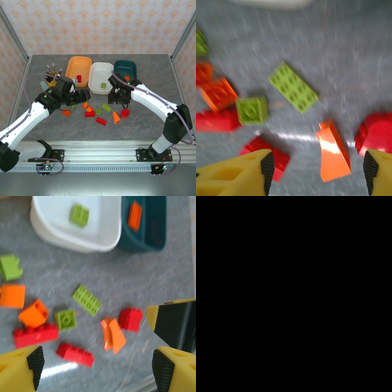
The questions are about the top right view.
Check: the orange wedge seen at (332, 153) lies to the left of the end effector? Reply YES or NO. NO
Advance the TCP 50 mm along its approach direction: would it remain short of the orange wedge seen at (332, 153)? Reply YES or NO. YES
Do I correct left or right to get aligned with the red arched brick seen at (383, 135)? right
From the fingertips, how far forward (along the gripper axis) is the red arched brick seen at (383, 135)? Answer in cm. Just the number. 7.3
